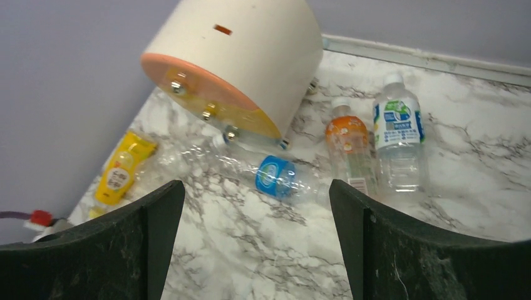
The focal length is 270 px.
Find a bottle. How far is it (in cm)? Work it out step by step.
Pixel: (347, 134)
Edges: (329, 152), (369, 146)
Size in pixels = sqrt((369 - 329)**2 + (152 - 146)**2) = 40 px
True size ~ 5.9 cm
Depth = focal length * true size / size in pixels = 270 * 5.9 / 40 = 39.8 cm
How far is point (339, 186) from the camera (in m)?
0.134
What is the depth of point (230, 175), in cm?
53.2
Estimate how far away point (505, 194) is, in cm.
34.9
